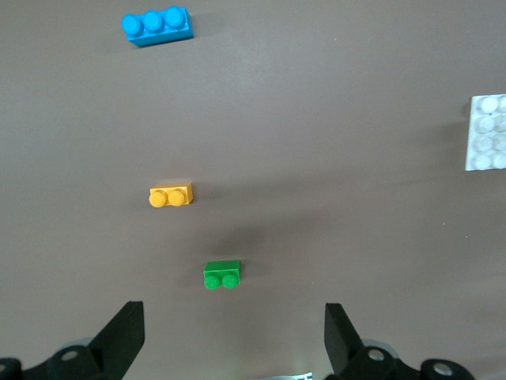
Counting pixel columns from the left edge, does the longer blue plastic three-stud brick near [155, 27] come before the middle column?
yes
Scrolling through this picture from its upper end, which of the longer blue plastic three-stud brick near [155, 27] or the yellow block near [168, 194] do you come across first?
the longer blue plastic three-stud brick
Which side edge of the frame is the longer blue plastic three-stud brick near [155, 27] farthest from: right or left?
right
